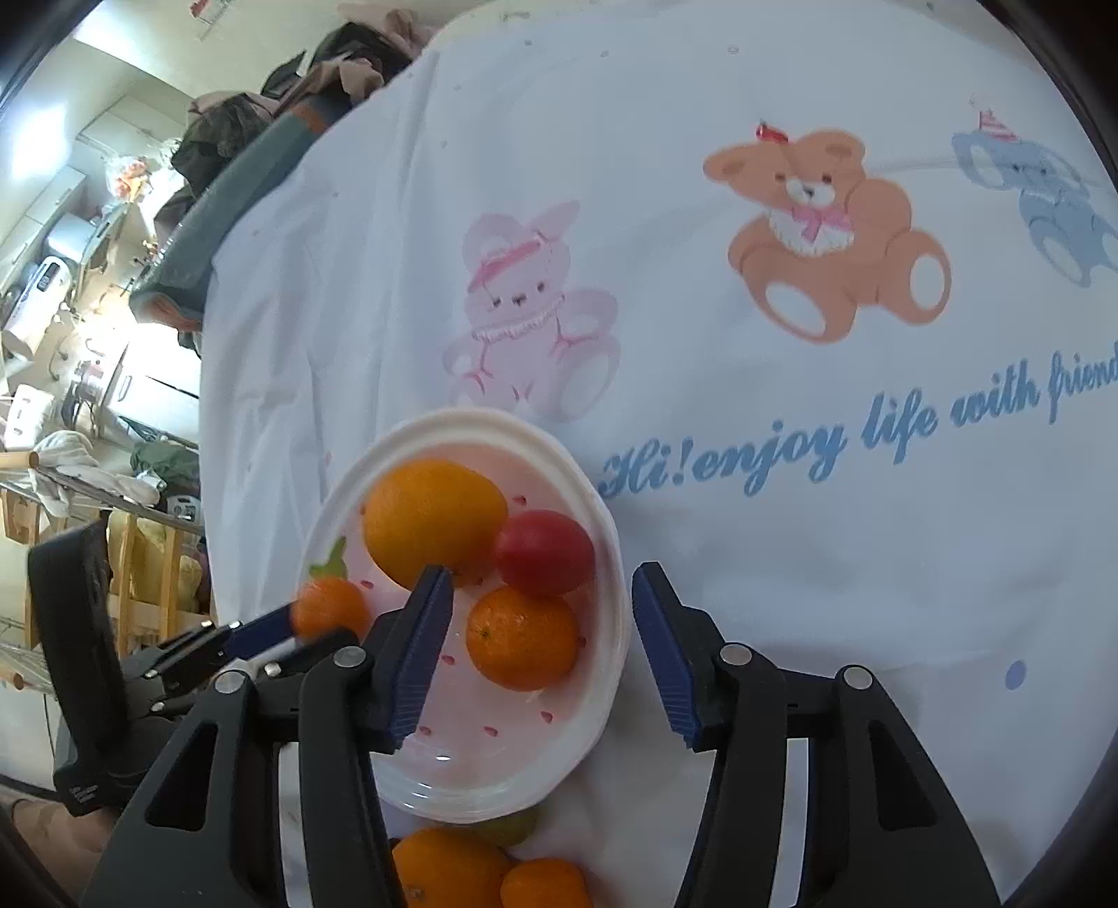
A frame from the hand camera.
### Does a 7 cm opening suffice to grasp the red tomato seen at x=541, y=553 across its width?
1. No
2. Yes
2

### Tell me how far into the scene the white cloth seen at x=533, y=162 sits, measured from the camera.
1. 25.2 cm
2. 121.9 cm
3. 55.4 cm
1

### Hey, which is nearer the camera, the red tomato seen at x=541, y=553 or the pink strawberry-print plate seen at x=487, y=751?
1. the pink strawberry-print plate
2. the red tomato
2

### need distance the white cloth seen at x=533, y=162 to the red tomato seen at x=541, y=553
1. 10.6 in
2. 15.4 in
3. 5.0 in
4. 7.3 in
1

